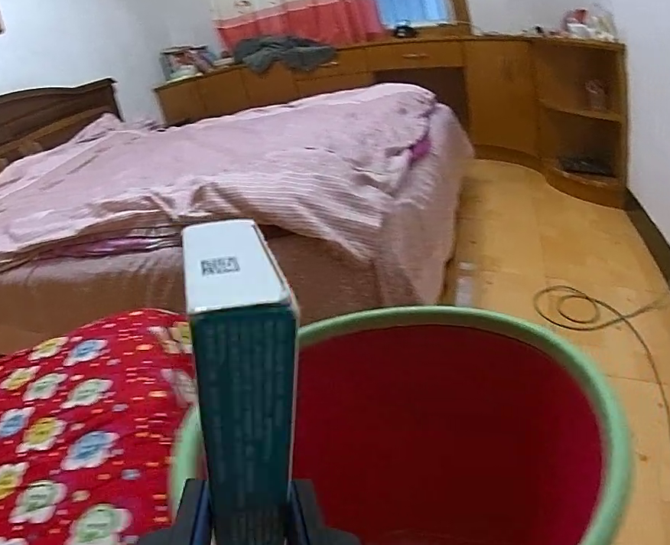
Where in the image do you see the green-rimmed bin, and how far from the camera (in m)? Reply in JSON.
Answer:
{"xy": [614, 447], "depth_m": 0.190}

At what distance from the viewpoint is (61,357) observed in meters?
0.39

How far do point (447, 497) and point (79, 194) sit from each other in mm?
1482

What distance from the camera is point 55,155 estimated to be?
2.17 meters

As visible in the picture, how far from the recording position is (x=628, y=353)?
113.0 centimetres

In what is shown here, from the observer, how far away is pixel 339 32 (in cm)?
308.6

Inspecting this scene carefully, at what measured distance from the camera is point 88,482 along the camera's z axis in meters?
0.24

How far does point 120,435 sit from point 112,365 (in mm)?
102

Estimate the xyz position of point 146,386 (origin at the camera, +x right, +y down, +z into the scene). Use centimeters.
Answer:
(-14.2, 8.4, 32.7)

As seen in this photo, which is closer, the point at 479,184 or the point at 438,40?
the point at 479,184

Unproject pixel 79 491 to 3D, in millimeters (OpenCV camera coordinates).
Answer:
(-154, 130, 232)

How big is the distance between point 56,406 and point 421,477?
0.31 metres

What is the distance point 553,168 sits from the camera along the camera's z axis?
2.32 meters

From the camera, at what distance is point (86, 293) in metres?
0.98

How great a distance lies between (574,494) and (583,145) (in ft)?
8.33

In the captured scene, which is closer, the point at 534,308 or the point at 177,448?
the point at 177,448

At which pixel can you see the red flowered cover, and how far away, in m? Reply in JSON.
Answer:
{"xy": [61, 409], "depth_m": 0.311}

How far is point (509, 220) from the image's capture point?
199.2 centimetres

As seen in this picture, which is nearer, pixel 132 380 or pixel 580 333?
pixel 132 380
